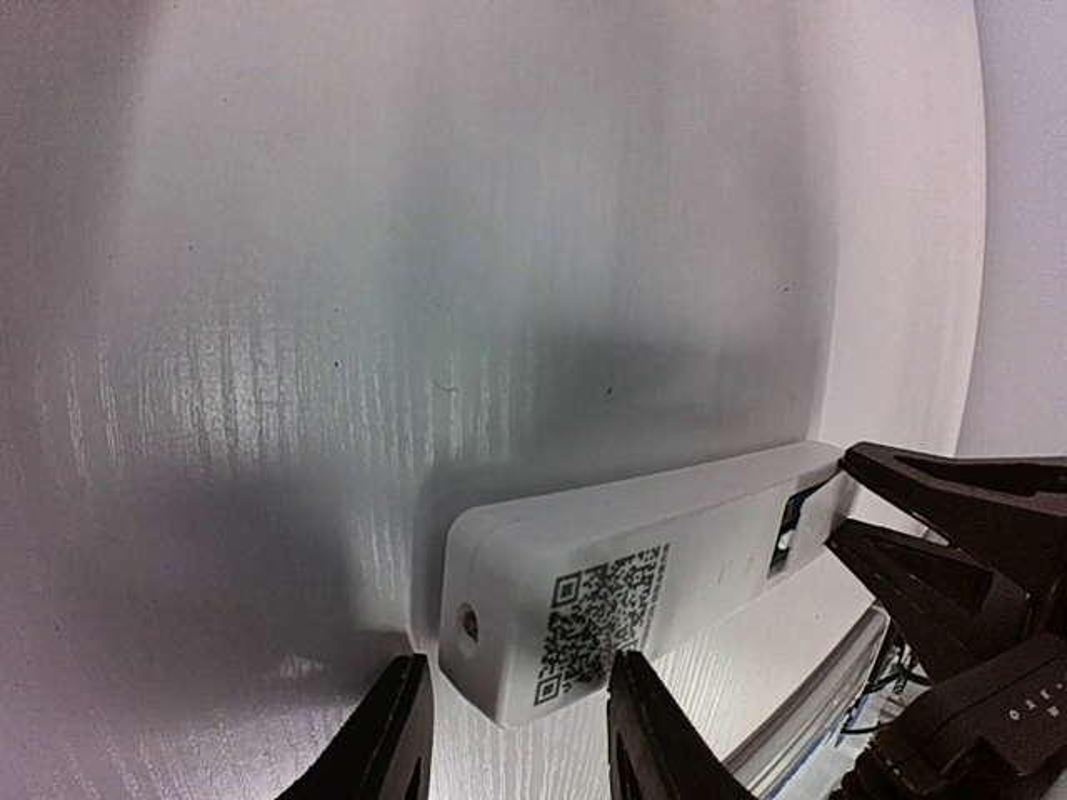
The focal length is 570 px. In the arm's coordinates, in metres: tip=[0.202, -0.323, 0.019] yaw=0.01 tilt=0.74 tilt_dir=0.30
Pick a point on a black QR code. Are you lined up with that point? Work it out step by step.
Black QR code: at (602, 609)
Where the gripper would land if lowered vertically: (516, 683)
Error right in the image: about 0.012 m
Error up in the image: about 0.016 m
Image right, in the arm's axes = (cos(yaw), sin(yaw)) = (cos(0.01), sin(0.01)) = (1.000, 0.010)
Image up, in the arm's axes = (-sin(yaw), cos(yaw)) = (-0.010, 1.000)
Move = error right * image right + error up * image up = 0.012 * (1.000, 0.010) + 0.016 * (-0.010, 1.000) = (0.012, 0.016) m
Goal = tip + move = (0.202, -0.323) + (0.012, 0.016) = (0.214, -0.307) m
Distance to move = sqrt(0.012^2 + 0.016^2) = 0.02000 m
Lined up (within 0.02 m)? 0.02000 >= 0.02, so no
